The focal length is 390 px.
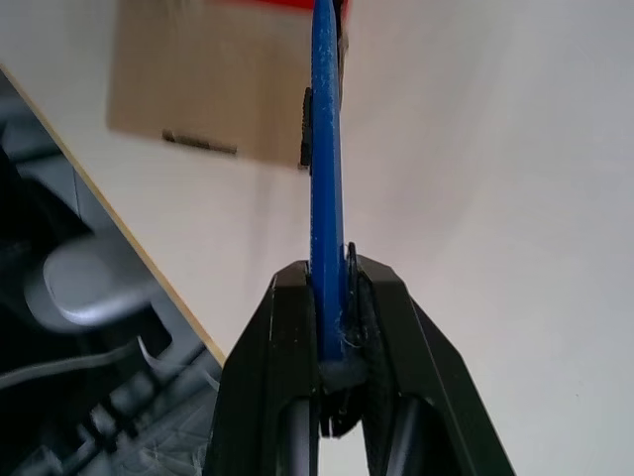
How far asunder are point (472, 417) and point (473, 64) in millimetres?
201

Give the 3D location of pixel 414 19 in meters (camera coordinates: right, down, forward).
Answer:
(0.055, -0.115, 0.205)

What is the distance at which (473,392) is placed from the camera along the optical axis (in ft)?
0.200

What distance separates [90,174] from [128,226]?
0.128ft

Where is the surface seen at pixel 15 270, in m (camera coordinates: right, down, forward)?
(-0.262, 0.029, 0.344)

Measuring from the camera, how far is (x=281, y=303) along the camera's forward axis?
0.072 m

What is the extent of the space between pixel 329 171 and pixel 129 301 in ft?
1.217

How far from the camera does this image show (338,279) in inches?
3.07

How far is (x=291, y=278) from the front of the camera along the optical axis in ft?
0.262

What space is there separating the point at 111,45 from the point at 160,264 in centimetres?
13.4

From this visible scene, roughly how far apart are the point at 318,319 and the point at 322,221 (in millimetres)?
21

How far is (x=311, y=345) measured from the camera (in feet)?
0.210

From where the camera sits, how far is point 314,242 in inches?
3.23

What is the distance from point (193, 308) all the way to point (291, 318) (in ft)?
0.653

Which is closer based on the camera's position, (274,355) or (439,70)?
(274,355)

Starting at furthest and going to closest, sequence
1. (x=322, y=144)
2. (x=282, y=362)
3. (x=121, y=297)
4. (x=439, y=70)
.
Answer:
1. (x=121, y=297)
2. (x=439, y=70)
3. (x=322, y=144)
4. (x=282, y=362)

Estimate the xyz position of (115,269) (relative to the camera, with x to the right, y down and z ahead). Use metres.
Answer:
(-0.194, 0.032, 0.387)

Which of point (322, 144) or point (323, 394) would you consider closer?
point (323, 394)

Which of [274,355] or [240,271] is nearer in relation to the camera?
[274,355]

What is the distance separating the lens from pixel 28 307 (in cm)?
35.8

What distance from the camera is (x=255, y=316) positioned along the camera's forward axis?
7.2 cm

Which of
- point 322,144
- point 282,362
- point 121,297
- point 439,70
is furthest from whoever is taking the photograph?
point 121,297

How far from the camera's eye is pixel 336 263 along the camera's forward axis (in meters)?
0.079
